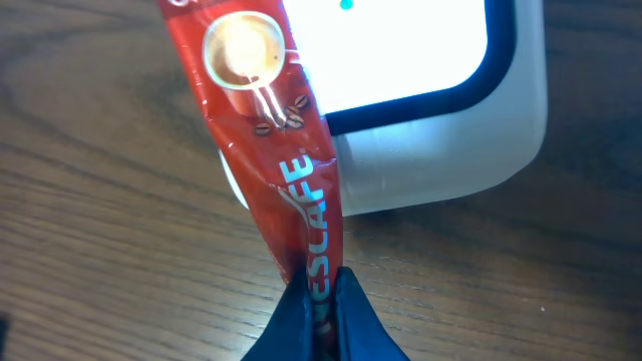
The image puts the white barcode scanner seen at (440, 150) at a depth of 0.091 m.
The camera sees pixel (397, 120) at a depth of 0.089 m.
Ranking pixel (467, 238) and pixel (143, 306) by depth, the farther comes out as pixel (143, 306).
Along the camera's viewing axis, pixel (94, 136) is 0.177 m out.
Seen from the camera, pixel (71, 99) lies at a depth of 0.182 m.
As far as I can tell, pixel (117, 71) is 0.178 m from the camera.
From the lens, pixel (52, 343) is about 0.172 m away.
